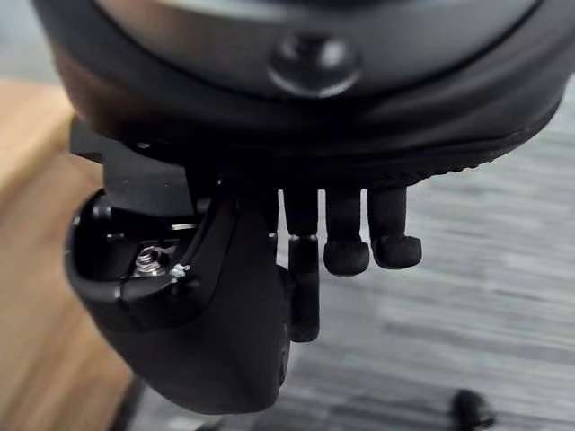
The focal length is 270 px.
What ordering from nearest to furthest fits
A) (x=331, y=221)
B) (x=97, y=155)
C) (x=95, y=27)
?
(x=95, y=27) < (x=97, y=155) < (x=331, y=221)

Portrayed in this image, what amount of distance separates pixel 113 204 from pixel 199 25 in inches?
1.75

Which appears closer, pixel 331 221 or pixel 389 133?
pixel 389 133

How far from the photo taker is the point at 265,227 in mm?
82

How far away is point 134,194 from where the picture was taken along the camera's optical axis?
6.2cm

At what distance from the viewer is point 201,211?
0.207 feet

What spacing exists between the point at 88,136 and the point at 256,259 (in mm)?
49

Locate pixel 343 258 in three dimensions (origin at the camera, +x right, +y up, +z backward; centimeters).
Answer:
(2.4, -1.8, -12.8)

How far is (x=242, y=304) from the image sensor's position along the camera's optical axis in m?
0.070

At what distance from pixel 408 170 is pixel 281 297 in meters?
0.056

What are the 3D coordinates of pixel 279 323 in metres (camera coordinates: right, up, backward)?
(-0.004, -0.034, -0.088)

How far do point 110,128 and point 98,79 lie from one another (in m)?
0.011

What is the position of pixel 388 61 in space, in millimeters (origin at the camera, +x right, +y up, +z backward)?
(15, 25, -44)

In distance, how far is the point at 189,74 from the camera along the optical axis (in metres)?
0.046

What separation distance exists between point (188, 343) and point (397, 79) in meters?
0.069

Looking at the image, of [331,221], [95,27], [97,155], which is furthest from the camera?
[331,221]

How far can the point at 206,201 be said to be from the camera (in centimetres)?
6.4

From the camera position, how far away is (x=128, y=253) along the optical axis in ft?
0.199

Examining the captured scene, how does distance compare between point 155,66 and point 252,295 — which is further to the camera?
point 252,295

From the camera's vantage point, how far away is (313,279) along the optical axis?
13.5 cm

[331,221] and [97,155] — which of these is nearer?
[97,155]

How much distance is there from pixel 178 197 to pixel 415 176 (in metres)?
0.059

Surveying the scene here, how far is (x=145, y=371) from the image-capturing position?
0.069 metres
